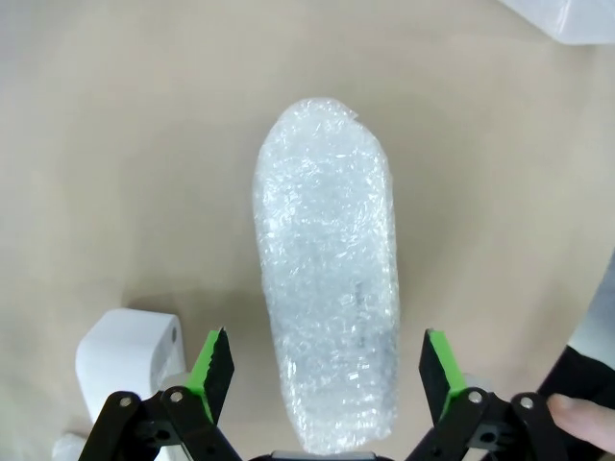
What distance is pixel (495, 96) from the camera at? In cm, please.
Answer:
19 cm
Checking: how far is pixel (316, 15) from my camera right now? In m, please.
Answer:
0.18 m
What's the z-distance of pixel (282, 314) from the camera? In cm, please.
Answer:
14 cm
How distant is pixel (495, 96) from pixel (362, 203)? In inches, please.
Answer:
6 in
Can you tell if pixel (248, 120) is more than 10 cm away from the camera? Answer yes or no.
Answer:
yes
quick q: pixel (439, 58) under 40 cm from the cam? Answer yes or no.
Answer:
yes
